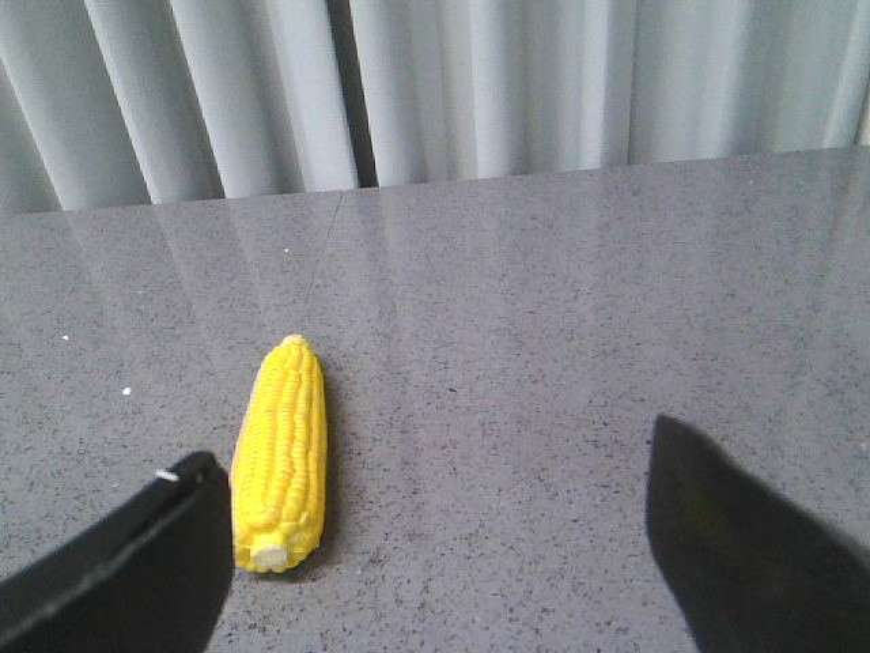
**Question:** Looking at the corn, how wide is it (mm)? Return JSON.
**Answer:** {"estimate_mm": 47}

